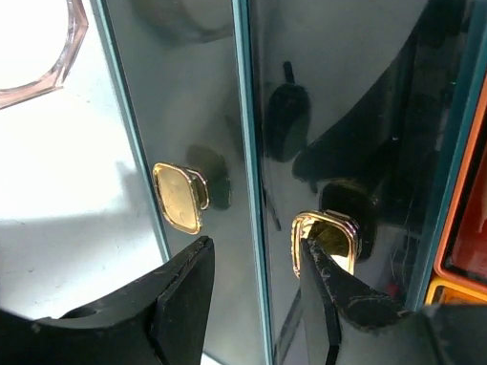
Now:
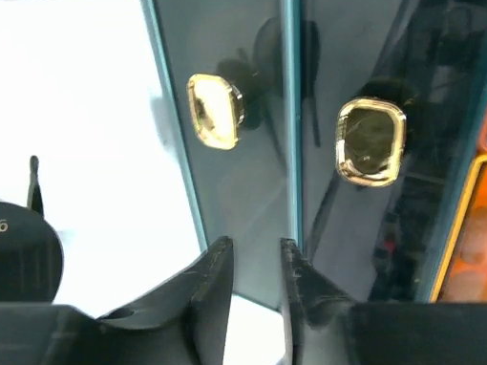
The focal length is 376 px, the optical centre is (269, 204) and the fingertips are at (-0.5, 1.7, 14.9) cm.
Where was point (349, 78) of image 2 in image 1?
[305, 181]
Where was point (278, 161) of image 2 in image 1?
[244, 243]
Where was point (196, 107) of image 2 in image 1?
[161, 191]
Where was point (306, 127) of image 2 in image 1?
[267, 220]
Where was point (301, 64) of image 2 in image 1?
[259, 160]
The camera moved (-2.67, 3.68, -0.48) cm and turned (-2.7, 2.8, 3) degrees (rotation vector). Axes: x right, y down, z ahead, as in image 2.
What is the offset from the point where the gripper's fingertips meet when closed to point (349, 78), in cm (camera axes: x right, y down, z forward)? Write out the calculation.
Same point in image 1: (305, 181)
Lens distortion: small
Without the rotation = (305, 181) rotated by (2.7, -2.8, -3) degrees = (285, 162)
Disparity in y = 162 - 78 = 84 px
Pixels from centre = 162 - 204 = -42 px
Depth = (focal length * move down - pixels from centre * move ahead) / disparity = (376 * 3.68 - (-42) * (-0.48)) / 84 = (1383.68 - 20.16) / 84 = 1363.52 / 84 = 16.2 cm
Right of the camera = (x - centre x) * depth / focal length = (349 - 269) * 16.2 / 376 = 3.4 cm
Down from the camera = (y - centre y) * depth / focal length = (78 - 204) * 16.2 / 376 = -5.4 cm
Offset = (right, down, depth) - fingertips = (3.4, -5.4, 16.2) - (-0.5, 1.7, 14.9) = (3.9, -7.1, 1.3) cm
Between the fingers? no
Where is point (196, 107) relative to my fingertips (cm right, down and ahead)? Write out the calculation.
Same point in image 1: (161, 191)
Lens distortion: small
Without the rotation = (161, 191) rotated by (2.7, -2.8, -3) degrees = (140, 179)
Disparity in y = 179 - 107 = 72 px
Pixels from centre = 179 - 204 = -25 px
Depth = (focal length * move down - pixels from centre * move ahead) / disparity = (376 * 3.68 - (-25) * (-0.48)) / 72 = (1383.68 - 12) / 72 = 1371.68 / 72 = 19.1 cm
Right of the camera = (x - centre x) * depth / focal length = (196 - 269) * 19.1 / 376 = -3.7 cm
Down from the camera = (y - centre y) * depth / focal length = (107 - 204) * 19.1 / 376 = -4.9 cm
Offset = (right, down, depth) - fingertips = (-3.7, -4.9, 19.1) - (-0.5, 1.7, 14.9) = (-3.2, -6.6, 4.2) cm
Between the fingers? no
